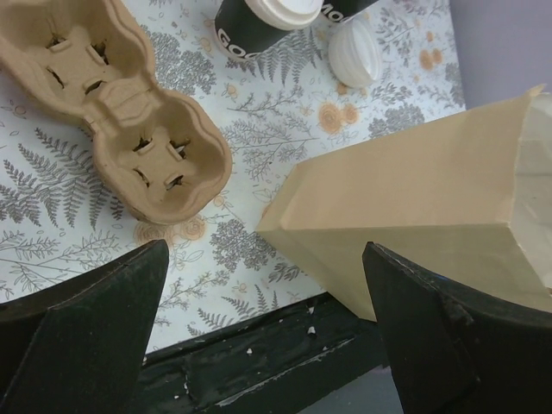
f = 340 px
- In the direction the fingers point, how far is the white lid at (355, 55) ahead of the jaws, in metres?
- 0.359 metres
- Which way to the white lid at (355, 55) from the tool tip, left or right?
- Right
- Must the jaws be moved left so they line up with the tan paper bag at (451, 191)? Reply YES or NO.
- NO
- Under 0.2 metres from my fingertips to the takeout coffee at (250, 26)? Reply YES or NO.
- NO
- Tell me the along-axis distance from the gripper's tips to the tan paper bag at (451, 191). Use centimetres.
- 6.4 centimetres
